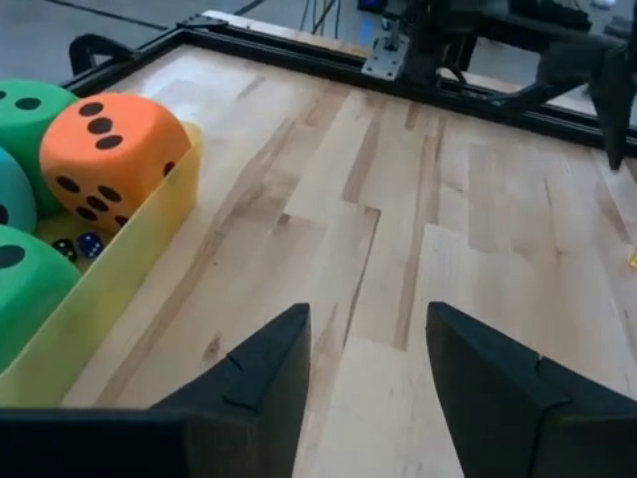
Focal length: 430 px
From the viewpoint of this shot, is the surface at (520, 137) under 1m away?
Yes.

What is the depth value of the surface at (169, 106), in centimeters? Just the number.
51.8

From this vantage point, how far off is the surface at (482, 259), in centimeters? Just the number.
39.0

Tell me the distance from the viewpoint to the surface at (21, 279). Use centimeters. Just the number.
21.1

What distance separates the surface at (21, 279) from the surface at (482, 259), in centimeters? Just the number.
34.4

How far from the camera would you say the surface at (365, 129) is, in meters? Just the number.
0.543

